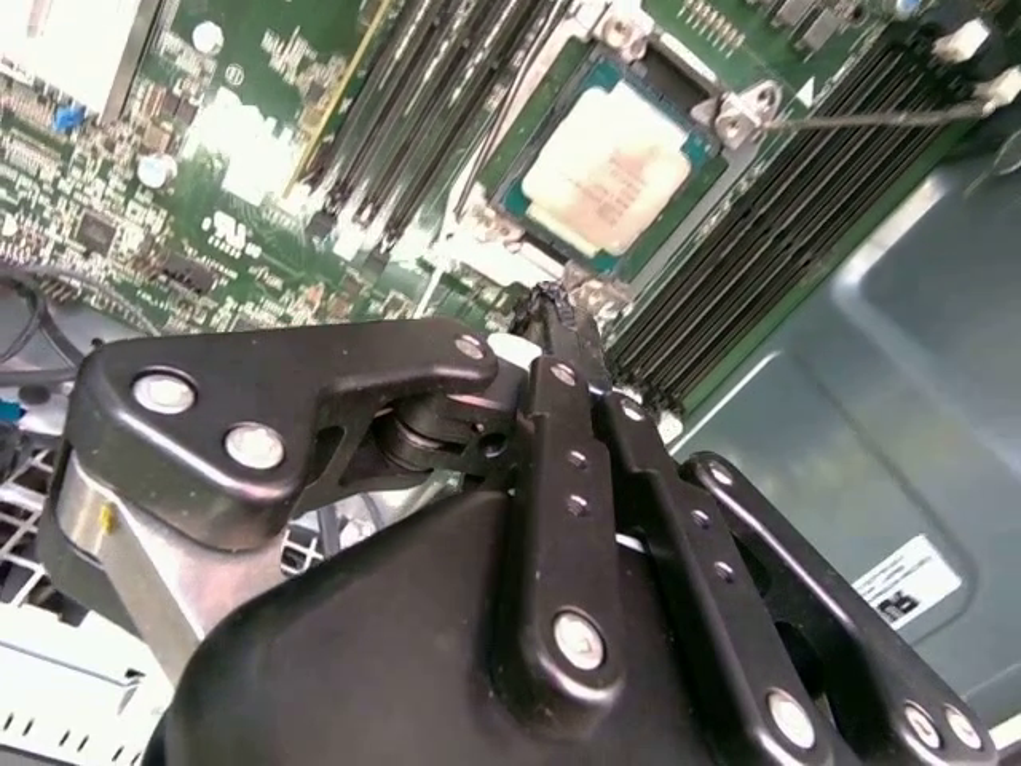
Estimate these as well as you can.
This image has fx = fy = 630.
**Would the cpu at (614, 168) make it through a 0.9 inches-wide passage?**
no

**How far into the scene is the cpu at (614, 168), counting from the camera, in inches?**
7.9 inches

